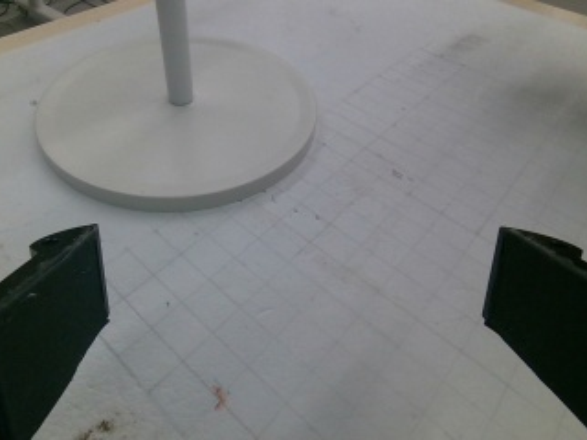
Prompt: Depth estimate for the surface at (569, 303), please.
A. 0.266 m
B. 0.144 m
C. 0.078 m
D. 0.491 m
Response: C. 0.078 m

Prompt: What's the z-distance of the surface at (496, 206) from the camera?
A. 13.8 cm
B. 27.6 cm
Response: B. 27.6 cm

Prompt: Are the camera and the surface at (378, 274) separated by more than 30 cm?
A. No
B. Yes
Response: A. No

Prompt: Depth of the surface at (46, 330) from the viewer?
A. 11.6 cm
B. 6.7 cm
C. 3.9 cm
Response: B. 6.7 cm

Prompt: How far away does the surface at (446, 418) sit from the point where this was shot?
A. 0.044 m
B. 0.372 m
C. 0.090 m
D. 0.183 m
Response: D. 0.183 m

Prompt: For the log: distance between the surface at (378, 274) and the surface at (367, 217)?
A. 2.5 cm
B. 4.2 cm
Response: B. 4.2 cm

